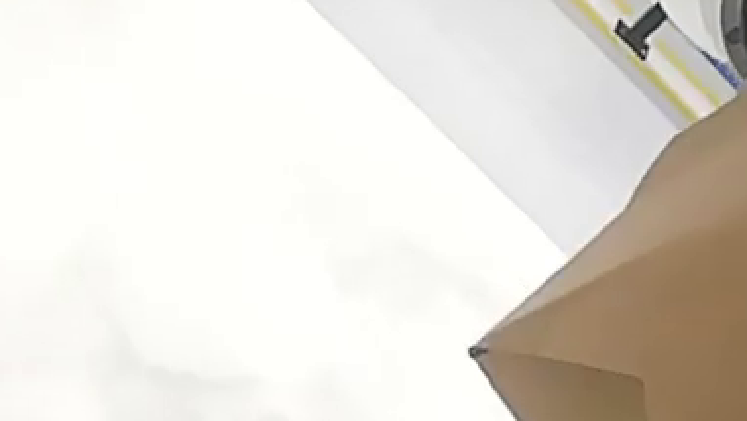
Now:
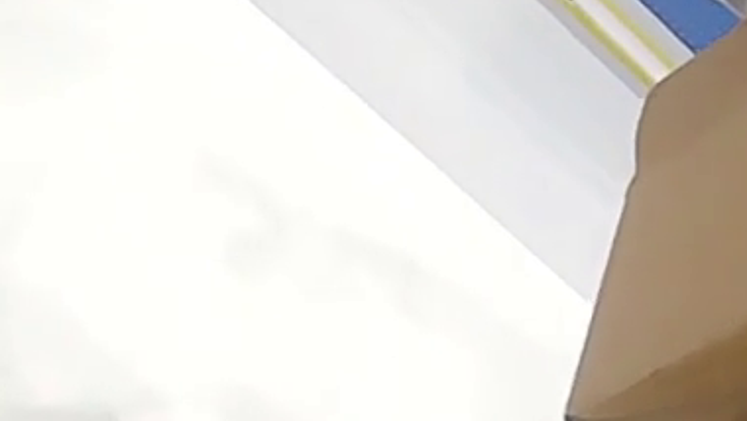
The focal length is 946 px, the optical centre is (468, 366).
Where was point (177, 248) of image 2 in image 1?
[282, 268]
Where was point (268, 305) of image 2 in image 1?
[360, 326]
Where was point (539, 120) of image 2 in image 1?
[607, 176]
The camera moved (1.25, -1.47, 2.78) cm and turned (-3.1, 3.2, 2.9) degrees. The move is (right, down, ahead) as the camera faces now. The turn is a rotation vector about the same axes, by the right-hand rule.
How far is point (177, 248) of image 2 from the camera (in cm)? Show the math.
Same point in image 1: (282, 268)
Lens distortion: small
With the camera's turn undone = (282, 268) rotated by (3.1, -3.2, -2.9) degrees = (219, 225)
Parallax in x = 219 - 177 = 42 px
Pixels from centre = 219 - 468 = -249 px
Depth = (focal length * move right - pixels from centre * move ahead) / parallax = (946 * 1.25 - (-249) * 2.78) / 42 = (1182.5 - (-692.22)) / 42 = 1874.72 / 42 = 44.6 cm
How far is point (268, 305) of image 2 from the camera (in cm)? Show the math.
Same point in image 1: (360, 326)
Lens distortion: small
With the camera's turn undone = (360, 326) rotated by (3.1, -3.2, -2.9) degrees = (302, 281)
Parallax in x = 302 - 268 = 34 px
Pixels from centre = 302 - 468 = -166 px
Depth = (focal length * move right - pixels from centre * move ahead) / parallax = (946 * 1.25 - (-166) * 2.78) / 34 = (1182.5 - (-461.48)) / 34 = 1643.98 / 34 = 48.4 cm
